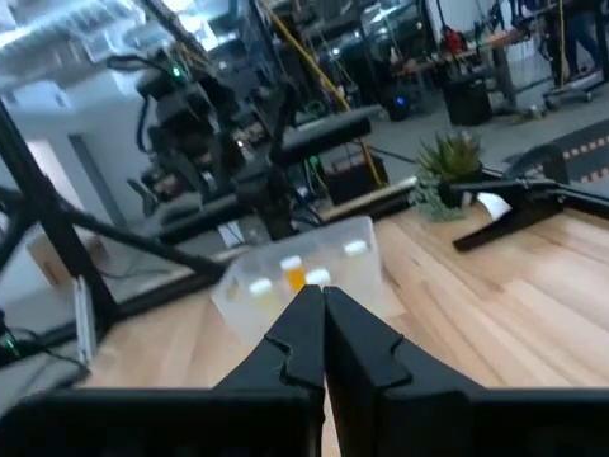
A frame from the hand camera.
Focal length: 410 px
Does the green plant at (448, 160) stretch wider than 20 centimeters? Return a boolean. False
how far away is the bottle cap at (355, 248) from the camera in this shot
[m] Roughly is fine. About 0.49 meters
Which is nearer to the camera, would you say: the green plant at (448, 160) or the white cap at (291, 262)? The white cap
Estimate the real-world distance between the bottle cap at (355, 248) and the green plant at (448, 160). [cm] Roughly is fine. About 25 centimeters
